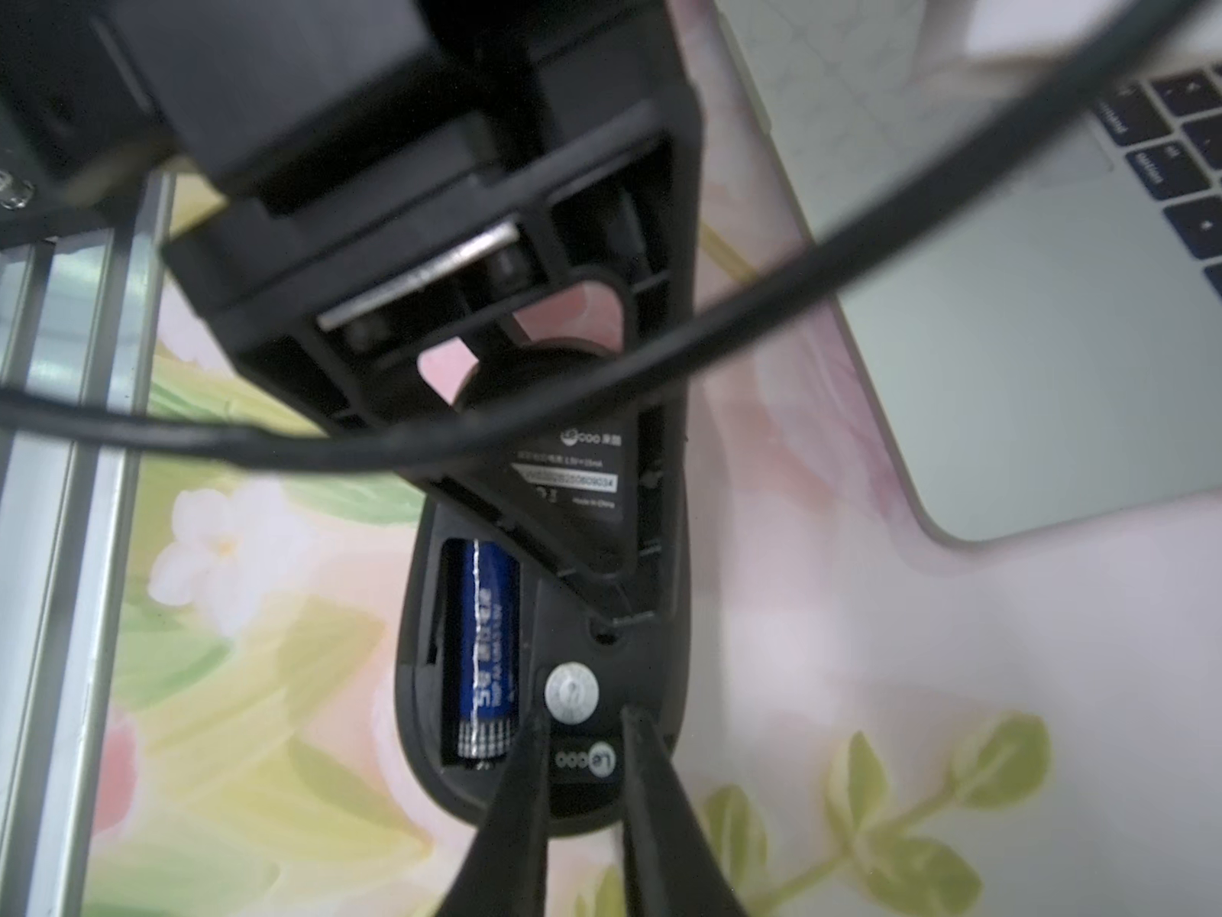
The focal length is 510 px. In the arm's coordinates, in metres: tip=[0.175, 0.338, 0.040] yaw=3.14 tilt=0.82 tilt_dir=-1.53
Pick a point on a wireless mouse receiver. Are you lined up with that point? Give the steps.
Wireless mouse receiver: at (583, 762)
Where the gripper would land if lowered straight down: (585, 738)
Gap right in the picture ≈ 0.000 m
Gap up in the picture ≈ -0.003 m
Picture right, in the arm's axes = (cos(yaw), sin(yaw)) = (cos(3.14), sin(3.14)) = (-1.000, 0.002)
Picture up, in the arm's axes = (-sin(yaw), cos(yaw)) = (-0.002, -1.000)
Move = gap right * picture right + gap up * picture up = 0.000 * (-1.000, 0.002) + (-0.003) * (-0.002, -1.000) = (0.000, 0.003) m
Target = tip + move = (0.175, 0.338) + (0.000, 0.003) = (0.175, 0.341) m
Distance to move = sqrt(0.000^2 + 0.003^2) = 0.003 m
Lined up (within 0.02 m)? 0.003 < 0.02, so yes
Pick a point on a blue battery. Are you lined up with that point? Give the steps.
Blue battery: at (485, 634)
Where the gripper would land if lowered straight down: (585, 738)
Gap right in the picture ≈ -0.020 m
Gap up in the picture ≈ 0.018 m
Picture right, in the arm's axes = (cos(yaw), sin(yaw)) = (cos(3.14), sin(3.14)) = (-1.000, 0.002)
Picture up, in the arm's axes = (-sin(yaw), cos(yaw)) = (-0.002, -1.000)
Move = gap right * picture right + gap up * picture up = -0.020 * (-1.000, 0.002) + 0.018 * (-0.002, -1.000) = (0.020, -0.018) m
Target = tip + move = (0.175, 0.338) + (0.020, -0.018) = (0.195, 0.320) m
Distance to move = sqrt(0.020^2 + (-0.018)^2) = 0.027 m
Lined up (within 0.02 m)? 0.027 >= 0.02, so no
